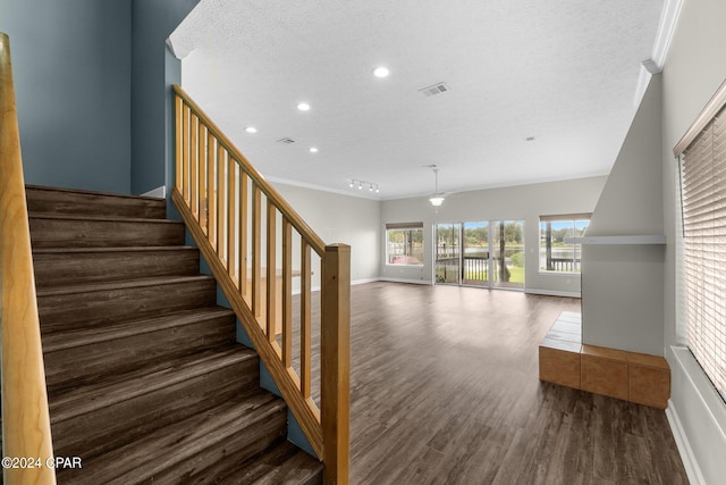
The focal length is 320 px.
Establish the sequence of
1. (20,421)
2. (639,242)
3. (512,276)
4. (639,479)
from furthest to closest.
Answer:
(512,276), (639,242), (639,479), (20,421)

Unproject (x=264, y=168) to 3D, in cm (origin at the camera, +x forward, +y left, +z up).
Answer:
(687, 209, 157)

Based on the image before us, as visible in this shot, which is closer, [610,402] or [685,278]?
[685,278]

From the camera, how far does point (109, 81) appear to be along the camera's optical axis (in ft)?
9.98

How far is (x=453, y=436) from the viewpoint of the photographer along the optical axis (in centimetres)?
218

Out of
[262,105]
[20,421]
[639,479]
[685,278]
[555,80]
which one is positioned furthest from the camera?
[262,105]

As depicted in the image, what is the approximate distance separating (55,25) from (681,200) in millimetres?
5109

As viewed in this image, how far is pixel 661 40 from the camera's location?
2.42 meters

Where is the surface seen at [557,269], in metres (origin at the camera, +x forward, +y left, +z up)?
(7.85, -4.73, -0.66)

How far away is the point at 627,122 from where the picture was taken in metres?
4.17

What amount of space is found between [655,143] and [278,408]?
345 cm

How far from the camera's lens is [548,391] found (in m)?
2.85

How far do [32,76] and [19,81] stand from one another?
97 mm

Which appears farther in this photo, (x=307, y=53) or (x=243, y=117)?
(x=243, y=117)

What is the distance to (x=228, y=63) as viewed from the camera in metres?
2.95

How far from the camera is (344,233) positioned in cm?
959

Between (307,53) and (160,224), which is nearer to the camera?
(160,224)

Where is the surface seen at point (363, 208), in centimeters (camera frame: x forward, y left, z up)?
(1037, -2, 109)

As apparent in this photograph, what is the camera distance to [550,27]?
2404 millimetres

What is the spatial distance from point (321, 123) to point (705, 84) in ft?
11.8

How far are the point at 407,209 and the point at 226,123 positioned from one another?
22.8 ft

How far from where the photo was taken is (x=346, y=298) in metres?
1.51

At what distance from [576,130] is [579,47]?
2.27 metres
